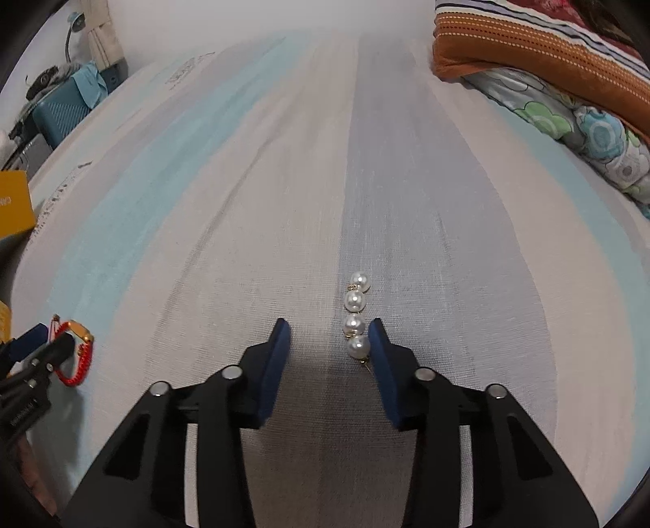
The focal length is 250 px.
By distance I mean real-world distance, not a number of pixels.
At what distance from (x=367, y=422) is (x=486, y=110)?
512mm

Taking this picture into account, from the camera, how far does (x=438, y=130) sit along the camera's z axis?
260 mm

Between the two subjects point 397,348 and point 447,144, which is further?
point 447,144

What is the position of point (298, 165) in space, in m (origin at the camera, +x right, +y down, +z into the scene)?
(-0.029, -0.086, 0.206)

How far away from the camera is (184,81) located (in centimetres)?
44.3

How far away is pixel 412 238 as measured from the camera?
16.0 centimetres

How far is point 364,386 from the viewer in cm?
10.9

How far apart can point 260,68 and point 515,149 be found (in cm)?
53.6

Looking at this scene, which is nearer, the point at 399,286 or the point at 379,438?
the point at 379,438

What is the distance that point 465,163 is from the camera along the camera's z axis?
0.220 metres

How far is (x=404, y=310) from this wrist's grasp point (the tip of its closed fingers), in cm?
4.0

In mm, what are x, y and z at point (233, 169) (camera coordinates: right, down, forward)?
(-91, -87, 206)

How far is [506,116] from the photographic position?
34.2cm

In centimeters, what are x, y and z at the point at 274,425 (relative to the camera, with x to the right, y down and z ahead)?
(-2.7, 7.5, 9.7)

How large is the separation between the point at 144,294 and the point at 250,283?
0.080 meters

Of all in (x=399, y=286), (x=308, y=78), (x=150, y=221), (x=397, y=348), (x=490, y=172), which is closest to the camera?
(x=397, y=348)

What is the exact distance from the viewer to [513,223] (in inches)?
6.78

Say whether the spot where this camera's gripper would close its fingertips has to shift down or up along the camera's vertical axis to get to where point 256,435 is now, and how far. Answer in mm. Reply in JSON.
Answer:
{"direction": "down", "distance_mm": 44}

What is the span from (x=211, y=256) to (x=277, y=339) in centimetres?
8.5

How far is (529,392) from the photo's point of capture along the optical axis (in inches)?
3.90

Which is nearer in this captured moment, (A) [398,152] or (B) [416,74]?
(A) [398,152]

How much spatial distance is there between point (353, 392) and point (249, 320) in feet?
0.215

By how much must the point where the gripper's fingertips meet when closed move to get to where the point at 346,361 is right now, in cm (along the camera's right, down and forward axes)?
(0.6, 1.1, -1.4)

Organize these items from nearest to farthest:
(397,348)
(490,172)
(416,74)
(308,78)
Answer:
(397,348) < (490,172) < (308,78) < (416,74)

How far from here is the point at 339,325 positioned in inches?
4.96

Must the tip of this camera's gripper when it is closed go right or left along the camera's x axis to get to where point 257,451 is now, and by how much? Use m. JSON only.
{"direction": "left", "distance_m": 0.036}

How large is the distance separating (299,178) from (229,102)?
0.860ft
